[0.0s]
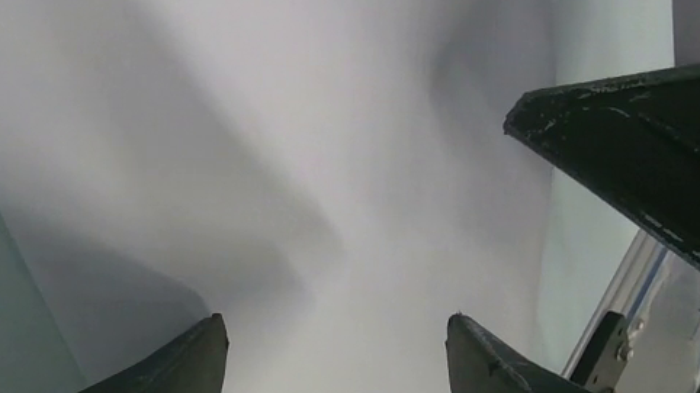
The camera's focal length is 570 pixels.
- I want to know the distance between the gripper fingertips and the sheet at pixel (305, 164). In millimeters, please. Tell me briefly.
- The fingertips are 43 mm from the sheet at pixel (305, 164).
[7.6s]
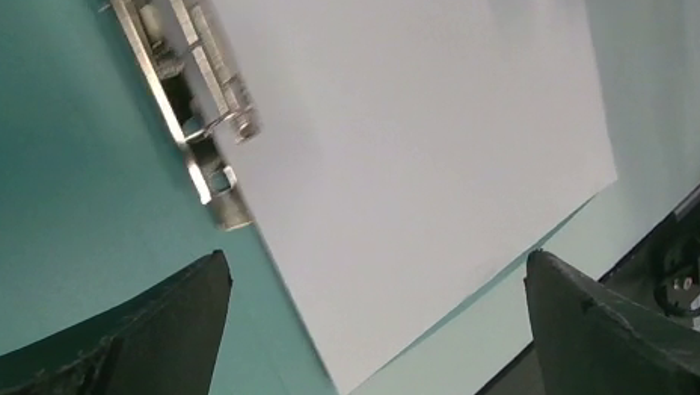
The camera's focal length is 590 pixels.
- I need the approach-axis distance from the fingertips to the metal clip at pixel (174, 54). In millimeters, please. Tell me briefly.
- Close to 77 mm.
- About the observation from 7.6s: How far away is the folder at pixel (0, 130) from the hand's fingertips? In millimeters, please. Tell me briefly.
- Around 121 mm, I'd say.
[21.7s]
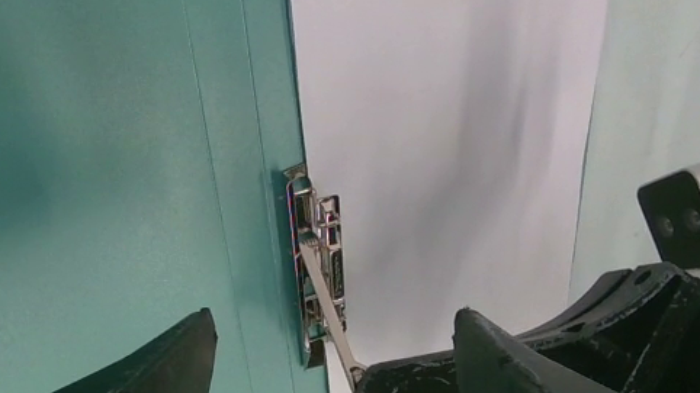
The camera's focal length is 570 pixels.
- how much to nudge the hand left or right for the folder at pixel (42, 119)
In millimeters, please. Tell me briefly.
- Around 82 mm to the left.
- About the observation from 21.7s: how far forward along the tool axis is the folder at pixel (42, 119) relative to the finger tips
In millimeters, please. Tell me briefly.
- Something like 51 mm.
